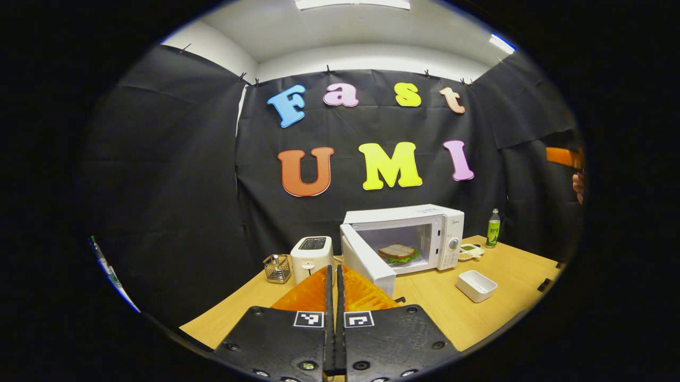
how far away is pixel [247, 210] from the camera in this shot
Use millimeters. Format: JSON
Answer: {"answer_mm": 794}
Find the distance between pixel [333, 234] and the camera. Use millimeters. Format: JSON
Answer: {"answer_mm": 825}
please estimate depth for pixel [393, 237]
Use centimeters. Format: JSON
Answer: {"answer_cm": 57.8}
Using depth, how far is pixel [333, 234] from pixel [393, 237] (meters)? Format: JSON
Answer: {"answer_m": 0.338}
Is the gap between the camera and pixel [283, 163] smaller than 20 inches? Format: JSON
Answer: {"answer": false}
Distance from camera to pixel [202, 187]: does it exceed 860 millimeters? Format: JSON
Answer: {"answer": false}
